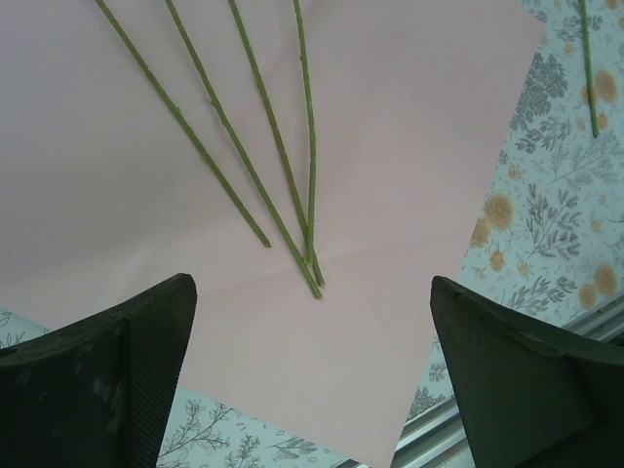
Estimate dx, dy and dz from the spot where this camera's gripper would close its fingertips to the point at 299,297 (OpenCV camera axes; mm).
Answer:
(-8, 35, 175)

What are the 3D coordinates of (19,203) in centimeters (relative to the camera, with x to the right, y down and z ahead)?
(-20.1, -2.2, 26.3)

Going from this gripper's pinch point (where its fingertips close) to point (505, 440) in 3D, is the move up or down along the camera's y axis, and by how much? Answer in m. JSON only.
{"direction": "down", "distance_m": 0.031}

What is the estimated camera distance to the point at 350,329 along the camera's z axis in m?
0.337

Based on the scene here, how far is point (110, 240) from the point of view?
280 millimetres

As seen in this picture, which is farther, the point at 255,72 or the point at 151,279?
the point at 255,72

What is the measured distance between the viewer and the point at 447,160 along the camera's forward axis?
40.0 centimetres

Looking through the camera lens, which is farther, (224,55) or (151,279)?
(224,55)

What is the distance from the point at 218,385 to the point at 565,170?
46.3 centimetres

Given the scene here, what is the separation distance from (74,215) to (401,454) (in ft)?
1.101

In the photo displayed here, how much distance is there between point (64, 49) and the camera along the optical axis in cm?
28.5

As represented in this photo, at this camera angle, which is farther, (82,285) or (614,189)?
(614,189)

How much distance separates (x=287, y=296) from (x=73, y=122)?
211 mm

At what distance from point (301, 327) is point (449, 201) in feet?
0.664

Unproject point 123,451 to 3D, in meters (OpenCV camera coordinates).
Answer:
(-0.046, 0.054, 0.094)

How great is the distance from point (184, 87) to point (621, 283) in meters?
0.550

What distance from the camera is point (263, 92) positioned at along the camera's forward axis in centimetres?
33.5

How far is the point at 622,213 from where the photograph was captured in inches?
19.34

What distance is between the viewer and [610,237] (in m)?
0.477

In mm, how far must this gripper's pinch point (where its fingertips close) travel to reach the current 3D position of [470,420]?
70

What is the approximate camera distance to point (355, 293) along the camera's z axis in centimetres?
34.3

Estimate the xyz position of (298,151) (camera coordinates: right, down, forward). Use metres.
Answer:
(-0.008, -0.074, 0.342)

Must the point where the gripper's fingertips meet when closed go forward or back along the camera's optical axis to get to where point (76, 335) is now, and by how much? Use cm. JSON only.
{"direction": "back", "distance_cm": 5.7}

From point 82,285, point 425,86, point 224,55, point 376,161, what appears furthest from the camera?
point 425,86

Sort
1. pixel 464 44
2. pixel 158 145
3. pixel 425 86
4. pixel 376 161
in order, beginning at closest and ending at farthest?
pixel 158 145, pixel 376 161, pixel 425 86, pixel 464 44

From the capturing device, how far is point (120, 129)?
0.958 feet

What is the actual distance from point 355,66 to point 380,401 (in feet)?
1.038
